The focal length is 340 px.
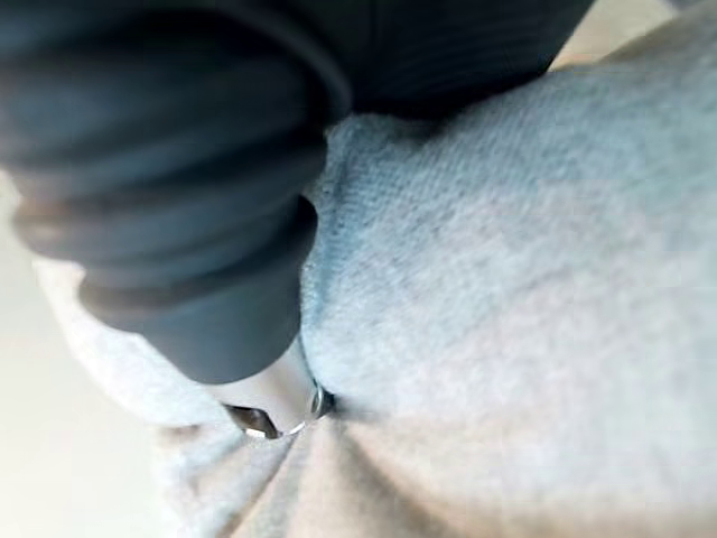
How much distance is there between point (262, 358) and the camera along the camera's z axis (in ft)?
0.244

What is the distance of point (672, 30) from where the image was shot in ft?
0.199

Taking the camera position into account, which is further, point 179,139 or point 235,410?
point 235,410

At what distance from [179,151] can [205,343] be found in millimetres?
36

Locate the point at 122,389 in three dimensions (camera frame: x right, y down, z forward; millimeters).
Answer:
(-59, 28, 89)

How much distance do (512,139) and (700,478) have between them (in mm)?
96

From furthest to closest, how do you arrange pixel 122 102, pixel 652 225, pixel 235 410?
pixel 235 410
pixel 652 225
pixel 122 102

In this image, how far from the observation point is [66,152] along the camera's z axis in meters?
0.040

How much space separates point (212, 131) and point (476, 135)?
0.052m

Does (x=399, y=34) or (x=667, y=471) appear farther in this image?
(x=667, y=471)

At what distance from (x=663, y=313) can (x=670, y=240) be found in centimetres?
4.3

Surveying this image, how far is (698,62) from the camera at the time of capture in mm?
52

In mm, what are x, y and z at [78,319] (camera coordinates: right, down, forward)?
(-65, 9, 81)

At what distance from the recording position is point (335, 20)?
0.160ft

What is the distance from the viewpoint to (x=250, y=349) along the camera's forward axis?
0.070 metres

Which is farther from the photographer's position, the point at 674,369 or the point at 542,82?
the point at 674,369

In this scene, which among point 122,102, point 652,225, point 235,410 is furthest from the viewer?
point 235,410

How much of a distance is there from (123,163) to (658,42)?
9.1 centimetres

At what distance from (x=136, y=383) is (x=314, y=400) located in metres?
0.046

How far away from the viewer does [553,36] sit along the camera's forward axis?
6.8cm

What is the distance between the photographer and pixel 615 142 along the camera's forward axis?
0.057 m

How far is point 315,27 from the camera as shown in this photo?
44 millimetres

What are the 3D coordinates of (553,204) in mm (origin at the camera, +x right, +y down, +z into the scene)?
(42, -16, 69)
